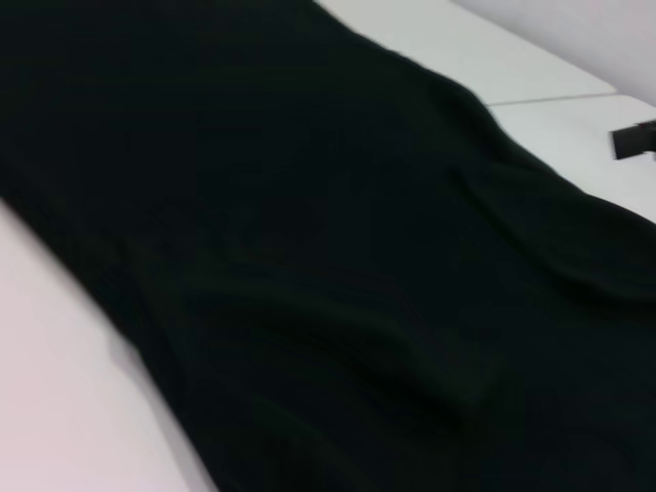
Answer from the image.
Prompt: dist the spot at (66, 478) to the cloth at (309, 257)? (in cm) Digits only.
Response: 18

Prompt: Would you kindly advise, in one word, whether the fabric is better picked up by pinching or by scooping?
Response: Pinching

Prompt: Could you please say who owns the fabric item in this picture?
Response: Sorry, the photo can't tell.

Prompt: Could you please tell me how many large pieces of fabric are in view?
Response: Just one.

